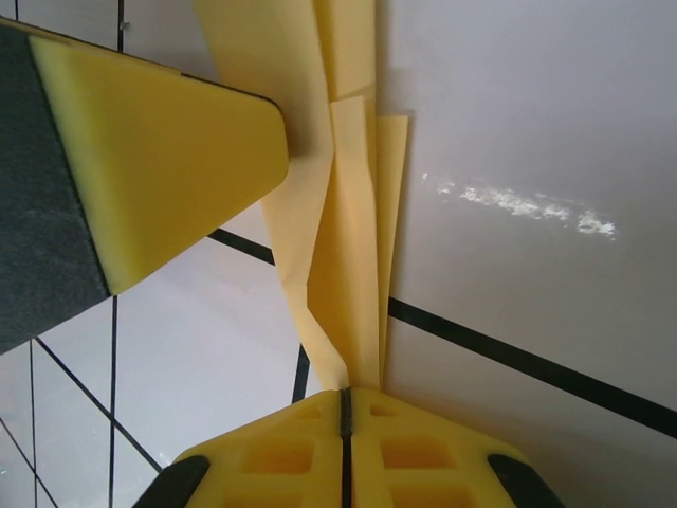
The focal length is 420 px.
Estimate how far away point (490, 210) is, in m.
0.074
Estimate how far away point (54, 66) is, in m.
0.052
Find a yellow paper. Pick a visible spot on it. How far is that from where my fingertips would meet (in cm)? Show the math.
Where the fingertips would meet: pixel (347, 412), depth ≈ 9.3 cm
Yellow paper: pixel (344, 272), depth ≈ 9.0 cm
Ahead = object depth − fingertip depth = 9.0 − 9.3 = -0.3 cm
Right of the fingertips ≈ -0.1 cm
Down from the fingertips ≈ -3.1 cm
Total distance = √(ahead² + right² + down²) = √((-0.3)² + (-0.1)² + (-3.1)²) = 3.1 cm
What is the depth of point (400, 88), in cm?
8.1
